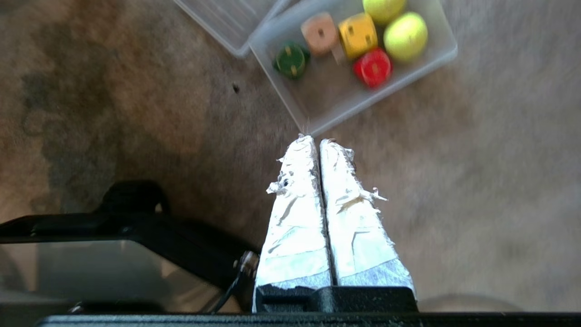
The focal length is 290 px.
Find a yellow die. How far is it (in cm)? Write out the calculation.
Position in the image: (357, 32)
Edge pixels: (342, 40), (375, 29)
Size in pixels = √((375 − 342)² + (40 − 29)²) = 35 px
True size ≈ 5.3 cm
Depth = focal length × true size ÷ size in pixels = 290 × 5.3 ÷ 35 = 43.9 cm
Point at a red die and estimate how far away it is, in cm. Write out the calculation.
Position in the image: (372, 67)
Edge pixels: (364, 54), (383, 82)
Size in pixels = √((383 − 364)² + (82 − 54)²) = 34 px
True size ≈ 5.4 cm
Depth = focal length × true size ÷ size in pixels = 290 × 5.4 ÷ 34 = 46.1 cm
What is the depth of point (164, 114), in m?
0.560
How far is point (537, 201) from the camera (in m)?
0.582
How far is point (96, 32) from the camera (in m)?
0.523
